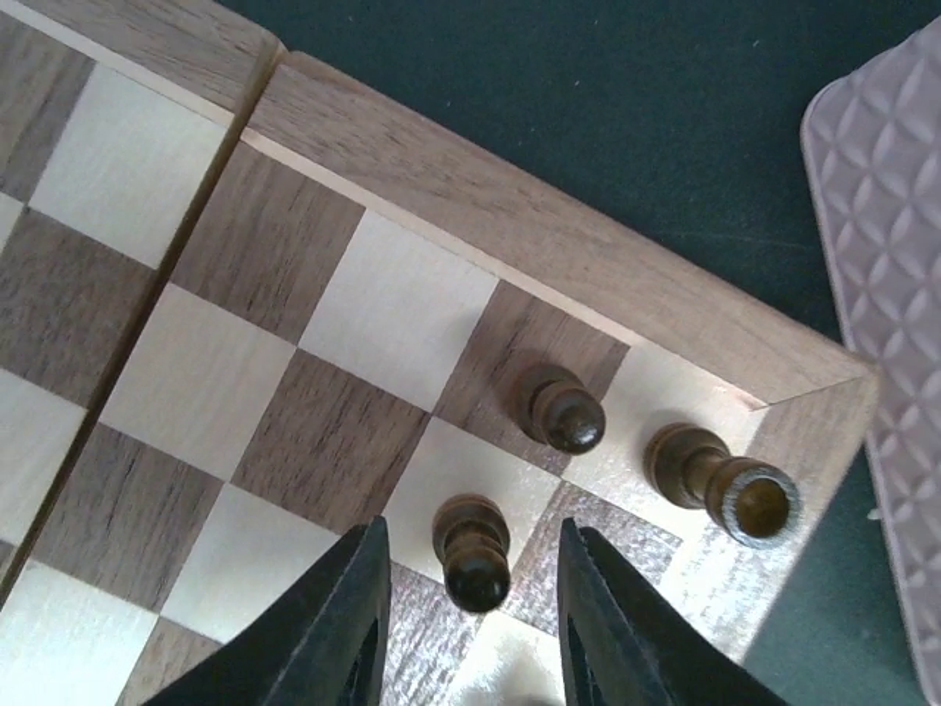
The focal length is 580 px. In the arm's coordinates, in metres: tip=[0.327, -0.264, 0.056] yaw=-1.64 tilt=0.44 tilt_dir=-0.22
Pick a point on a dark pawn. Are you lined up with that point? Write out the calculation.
Dark pawn: at (468, 528)
Spot straight below the gripper: (476, 556)
Error right in the picture ≈ -0.001 m
Error up in the picture ≈ 0.002 m
Picture right, in the arm's axes = (cos(yaw), sin(yaw)) = (cos(-1.64), sin(-1.64)) = (-0.069, -0.998)
Picture up, in the arm's axes = (-sin(yaw), cos(yaw)) = (0.998, -0.069)
Move = error right × picture right + error up × picture up = -0.001 × (-0.069, -0.998) + 0.002 × (0.998, -0.069) = (0.002, 0.001) m
Target = tip + move = (0.327, -0.264) + (0.002, 0.001) = (0.329, -0.263) m
Length of the move = √(0.002² + 0.001²) = 0.002 m
Lined up (within 0.02 m)? 0.002 < 0.02, so yes
